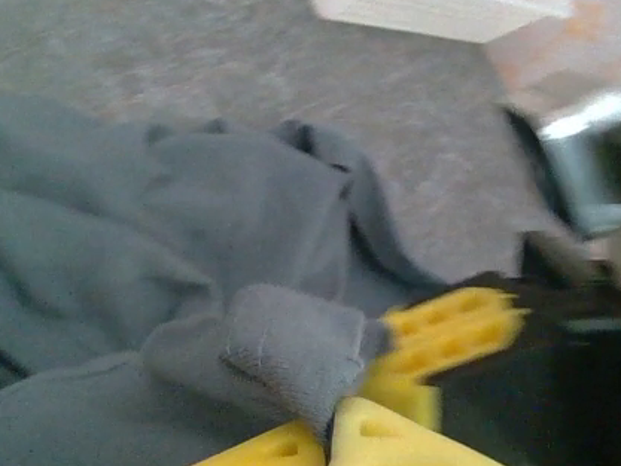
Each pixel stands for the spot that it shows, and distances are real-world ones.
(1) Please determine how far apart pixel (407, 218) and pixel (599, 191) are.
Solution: around 36 centimetres
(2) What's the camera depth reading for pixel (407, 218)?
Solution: around 51 centimetres
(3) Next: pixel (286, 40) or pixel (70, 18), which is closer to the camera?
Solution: pixel (70, 18)
